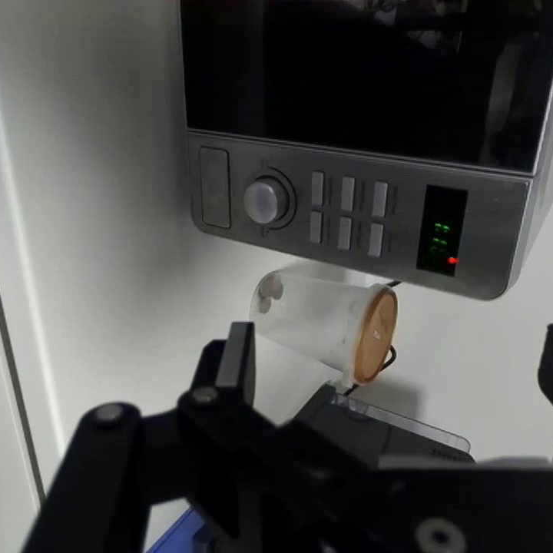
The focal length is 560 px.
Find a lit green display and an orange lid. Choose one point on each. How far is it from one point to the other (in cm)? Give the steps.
Lit green display: pixel (442, 230), depth ~ 31.3 cm
Orange lid: pixel (376, 336), depth ~ 52.5 cm
Difference across the image ~ 8.2 cm
Depth difference = 52.5 - 31.3 = 21.2 cm
Distance = sqrt(difference across the image**2 + depth difference**2) = sqrt(8.2**2 + 21.2**2) = 22.7 cm
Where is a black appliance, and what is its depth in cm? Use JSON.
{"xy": [376, 431], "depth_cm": 75.5}
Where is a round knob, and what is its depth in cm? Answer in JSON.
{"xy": [265, 200], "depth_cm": 35.8}
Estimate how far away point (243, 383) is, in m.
0.125
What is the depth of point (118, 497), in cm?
8.7
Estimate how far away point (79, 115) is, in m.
0.324
